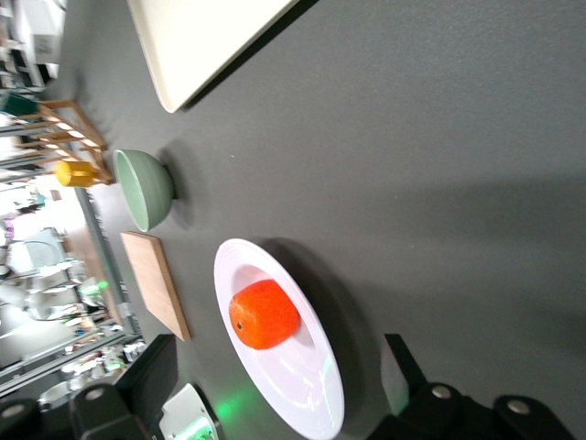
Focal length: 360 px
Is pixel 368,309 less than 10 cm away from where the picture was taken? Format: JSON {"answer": false}
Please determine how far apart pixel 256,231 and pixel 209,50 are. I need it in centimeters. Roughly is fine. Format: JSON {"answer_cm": 19}
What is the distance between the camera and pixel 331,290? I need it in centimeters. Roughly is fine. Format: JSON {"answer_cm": 31}
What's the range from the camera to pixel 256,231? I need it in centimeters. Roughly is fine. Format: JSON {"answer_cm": 39}
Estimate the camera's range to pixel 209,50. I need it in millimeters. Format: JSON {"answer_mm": 345}
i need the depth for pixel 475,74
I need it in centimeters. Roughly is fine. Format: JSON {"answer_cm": 17}
